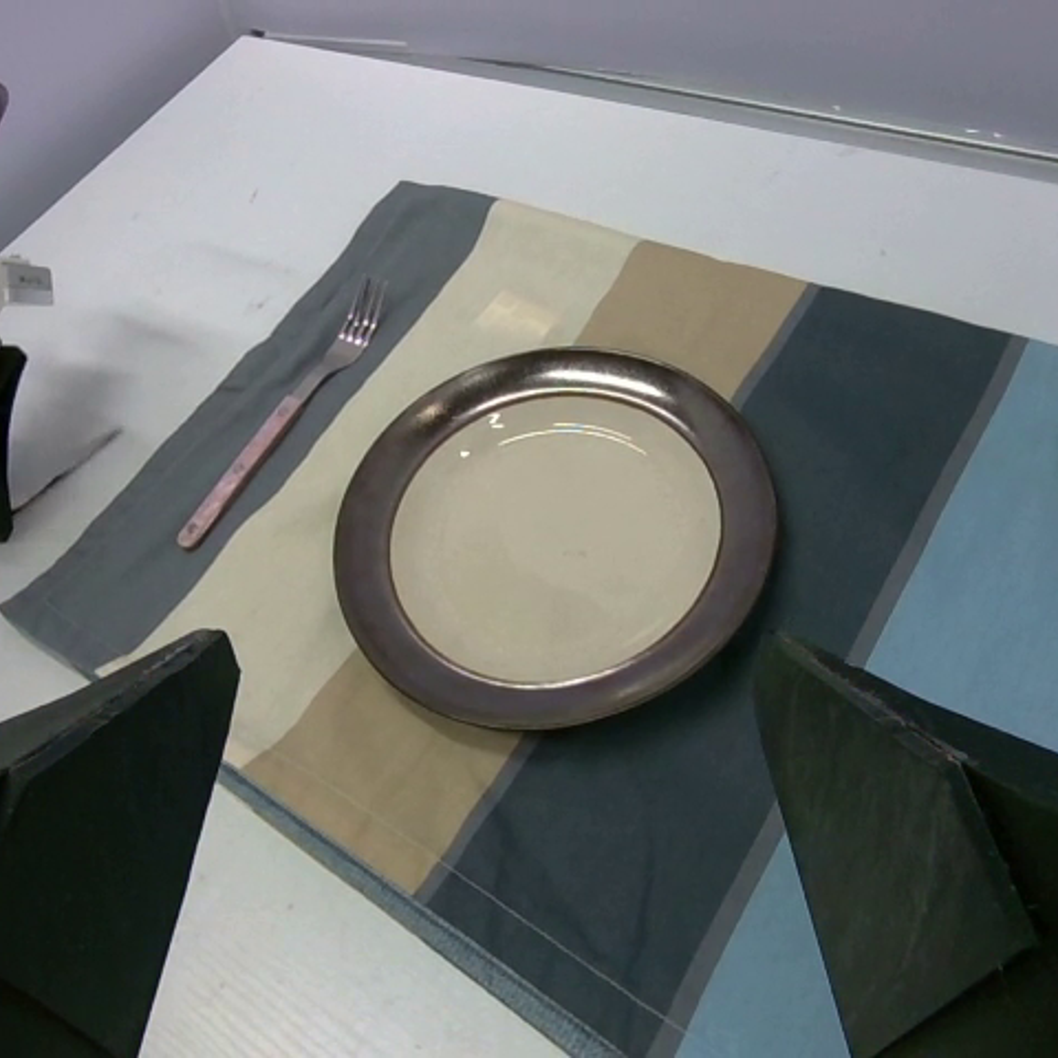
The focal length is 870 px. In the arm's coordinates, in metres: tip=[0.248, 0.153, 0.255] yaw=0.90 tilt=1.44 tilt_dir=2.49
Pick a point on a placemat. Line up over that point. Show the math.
Placemat: pixel (600, 869)
Spot straight below the gripper: (623, 910)
Gap right in the picture ≈ -0.008 m
Gap up in the picture ≈ 0.017 m
Picture right, in the arm's axes = (cos(yaw), sin(yaw)) = (cos(0.90), sin(0.90)) = (0.622, 0.783)
Picture up, in the arm's axes = (-sin(yaw), cos(yaw)) = (-0.783, 0.622)
Move = gap right × picture right + gap up × picture up = -0.008 × (0.622, 0.783) + 0.017 × (-0.783, 0.622) = (-0.018, 0.004) m
Goal = tip + move = (0.248, 0.153) + (-0.018, 0.004) = (0.230, 0.157) m
Length of the move = √((-0.018)² + 0.004²) = 0.018 m
Lined up before moving (within 0.02 m)? 0.018 < 0.02, so yes
